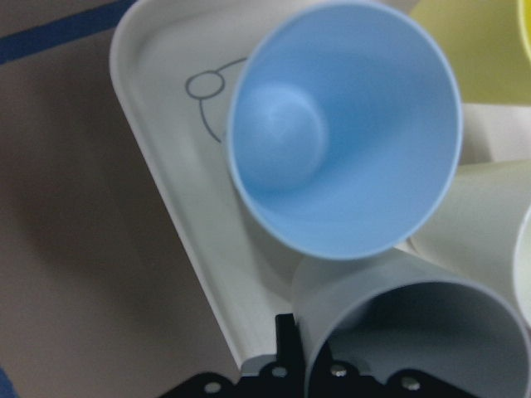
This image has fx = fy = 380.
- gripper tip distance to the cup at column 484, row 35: 136 mm.
